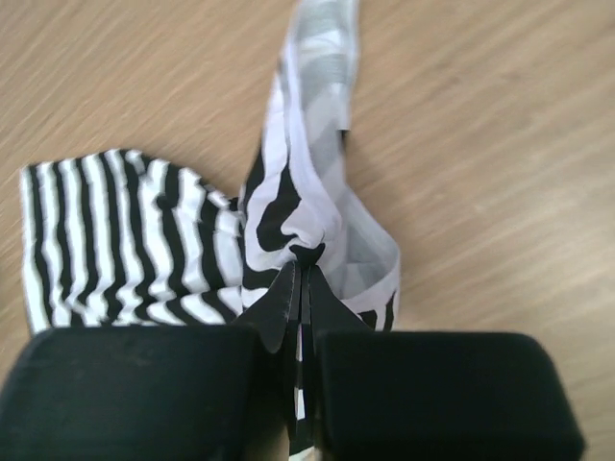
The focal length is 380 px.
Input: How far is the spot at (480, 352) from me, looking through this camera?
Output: around 3.3 cm
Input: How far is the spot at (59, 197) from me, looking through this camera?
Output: around 40.3 cm
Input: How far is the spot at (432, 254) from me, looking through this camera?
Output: around 26.2 cm
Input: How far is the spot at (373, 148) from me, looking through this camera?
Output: around 27.8 cm
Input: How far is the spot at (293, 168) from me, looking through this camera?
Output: around 24.5 cm
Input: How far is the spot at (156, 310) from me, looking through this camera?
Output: around 33.9 cm
